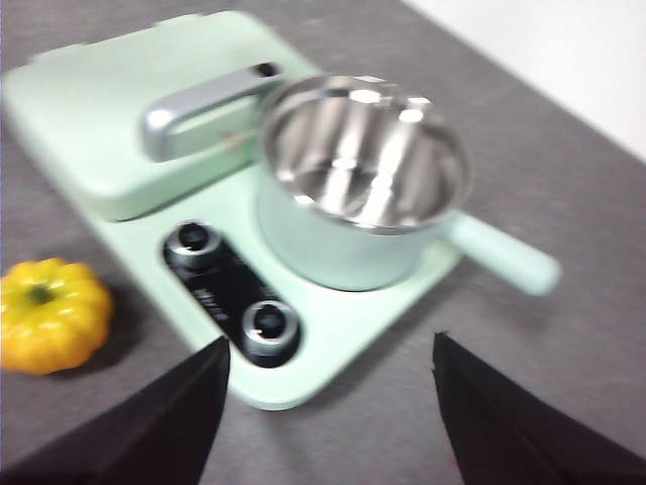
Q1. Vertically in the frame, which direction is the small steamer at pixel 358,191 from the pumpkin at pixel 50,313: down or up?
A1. up

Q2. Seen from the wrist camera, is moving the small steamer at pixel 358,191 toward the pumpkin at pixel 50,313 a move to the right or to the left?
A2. left

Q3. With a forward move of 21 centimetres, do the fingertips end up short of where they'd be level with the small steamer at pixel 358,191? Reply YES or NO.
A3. YES

